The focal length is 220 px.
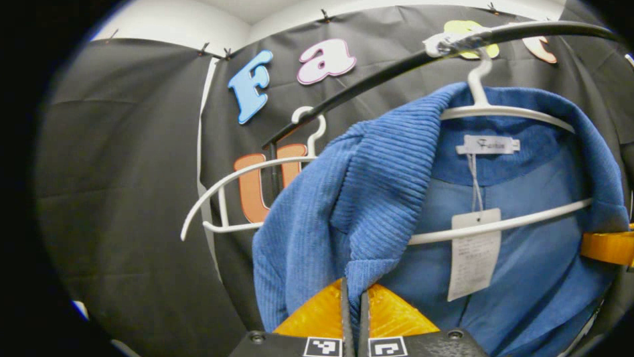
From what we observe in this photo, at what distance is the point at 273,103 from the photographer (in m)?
0.698

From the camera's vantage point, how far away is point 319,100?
64.1 centimetres

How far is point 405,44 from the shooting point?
55.5 centimetres

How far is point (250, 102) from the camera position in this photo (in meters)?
0.730

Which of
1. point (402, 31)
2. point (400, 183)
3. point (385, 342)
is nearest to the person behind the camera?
point (385, 342)

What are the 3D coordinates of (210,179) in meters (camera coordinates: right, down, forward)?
(-0.424, 0.001, 0.775)

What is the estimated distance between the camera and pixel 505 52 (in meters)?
0.379

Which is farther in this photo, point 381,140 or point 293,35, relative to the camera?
point 293,35

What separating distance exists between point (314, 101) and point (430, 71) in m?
0.385

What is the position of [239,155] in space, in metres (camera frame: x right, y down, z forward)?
(-0.282, -0.096, 0.734)

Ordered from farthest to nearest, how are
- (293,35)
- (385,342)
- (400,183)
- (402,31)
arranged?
1. (293,35)
2. (402,31)
3. (400,183)
4. (385,342)

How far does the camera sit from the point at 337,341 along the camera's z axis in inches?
2.30

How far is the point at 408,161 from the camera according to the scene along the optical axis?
106mm

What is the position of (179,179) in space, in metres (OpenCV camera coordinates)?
(-0.516, -0.004, 0.678)

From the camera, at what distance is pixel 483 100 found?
0.112 m

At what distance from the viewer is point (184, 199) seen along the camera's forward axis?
67.8 cm

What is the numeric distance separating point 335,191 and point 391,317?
0.088 metres

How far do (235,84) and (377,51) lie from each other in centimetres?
56.7

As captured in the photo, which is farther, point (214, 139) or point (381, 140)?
point (214, 139)

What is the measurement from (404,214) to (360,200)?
28 mm

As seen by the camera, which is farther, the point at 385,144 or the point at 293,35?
the point at 293,35

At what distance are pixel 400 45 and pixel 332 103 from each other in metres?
0.583

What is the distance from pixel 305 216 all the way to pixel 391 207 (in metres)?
0.054
